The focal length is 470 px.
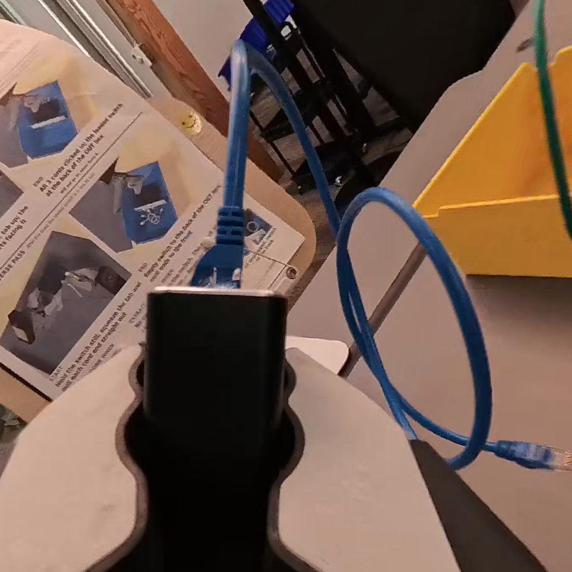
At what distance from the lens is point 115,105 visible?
0.485 m

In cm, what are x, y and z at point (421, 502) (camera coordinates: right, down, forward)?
(2.2, 3.7, 7.7)

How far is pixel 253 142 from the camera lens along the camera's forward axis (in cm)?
333.1

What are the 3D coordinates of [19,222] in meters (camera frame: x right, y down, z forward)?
(-0.243, -0.054, 0.419)

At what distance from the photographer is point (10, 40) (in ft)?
1.647

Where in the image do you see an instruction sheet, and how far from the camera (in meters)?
(32, 199), 0.429 meters

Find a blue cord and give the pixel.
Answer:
[412, 303]

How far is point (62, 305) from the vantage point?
41.3cm

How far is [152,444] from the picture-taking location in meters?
0.088

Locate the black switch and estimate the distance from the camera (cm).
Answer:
[215, 370], 8.9 cm

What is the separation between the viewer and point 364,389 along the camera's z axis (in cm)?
51.5

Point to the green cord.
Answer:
(547, 101)

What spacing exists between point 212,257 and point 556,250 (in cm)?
40.4

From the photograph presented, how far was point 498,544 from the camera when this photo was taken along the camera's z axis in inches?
2.80

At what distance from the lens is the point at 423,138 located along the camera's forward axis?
0.867 m
